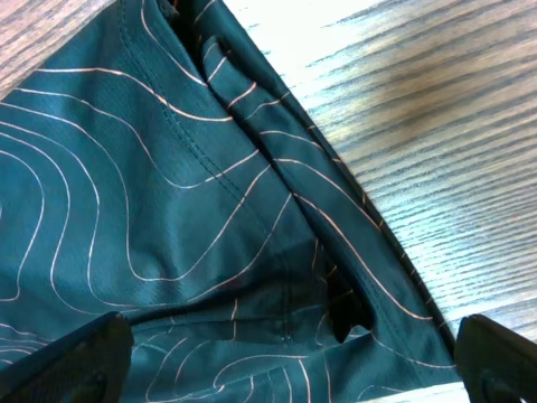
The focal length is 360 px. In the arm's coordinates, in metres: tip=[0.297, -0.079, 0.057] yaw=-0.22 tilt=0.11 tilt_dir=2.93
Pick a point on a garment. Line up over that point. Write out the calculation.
Garment: pixel (151, 197)
Spot straight below the gripper: (309, 227)
Error right in the picture ≈ -0.061 m
Error up in the picture ≈ 0.013 m
Picture right, in the arm's axes = (cos(yaw), sin(yaw)) = (cos(-0.22), sin(-0.22)) = (0.976, -0.218)
Picture up, in the arm's axes = (-sin(yaw), cos(yaw)) = (0.218, 0.976)
Move = error right * picture right + error up * picture up = -0.061 * (0.976, -0.218) + 0.013 * (0.218, 0.976) = (-0.057, 0.026) m
Goal = tip + move = (0.297, -0.079) + (-0.057, 0.026) = (0.240, -0.053) m
Length of the move = sqrt((-0.057)^2 + 0.026^2) = 0.063 m
Already lined up (within 0.02 m)? 0.063 >= 0.02, so no
